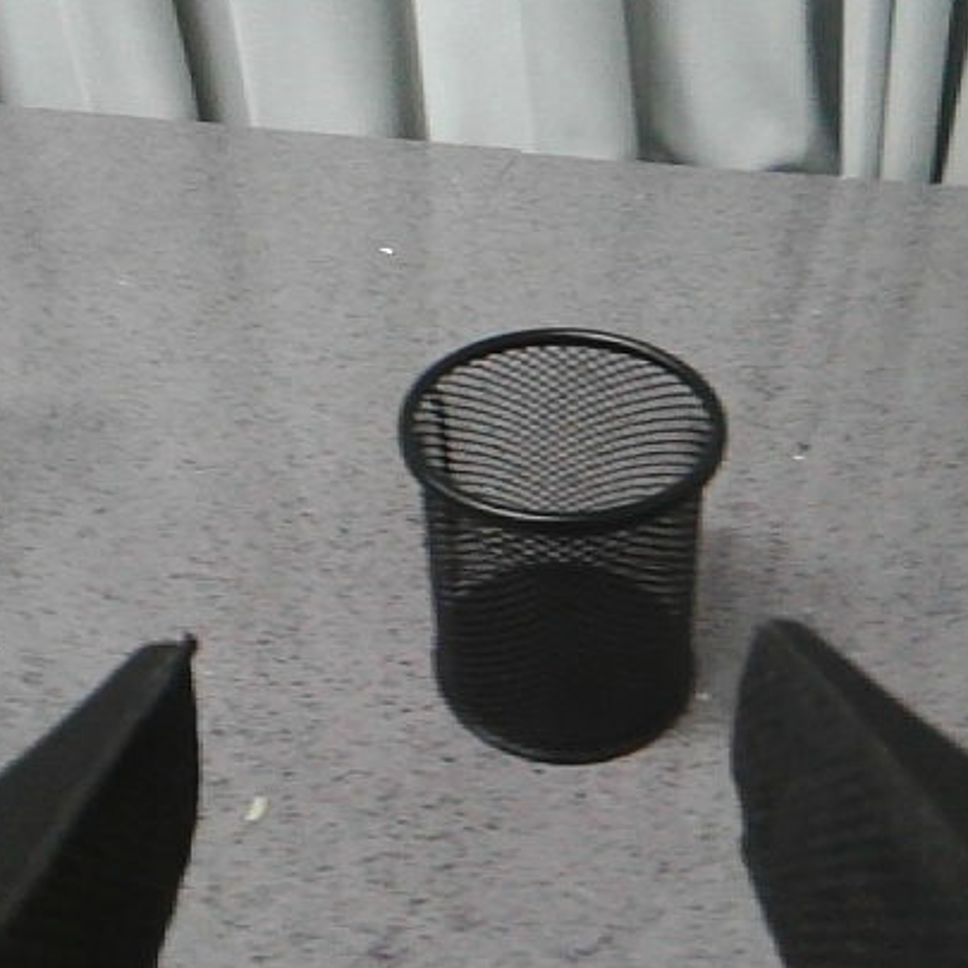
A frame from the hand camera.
1. Looking at the image, how far left or right of the fingertips is the bucket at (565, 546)? In centimeters, please.
2.5 cm to the right
2. how far forward must the claw go to be level with the bucket
In centimeters, please.
16.6 cm
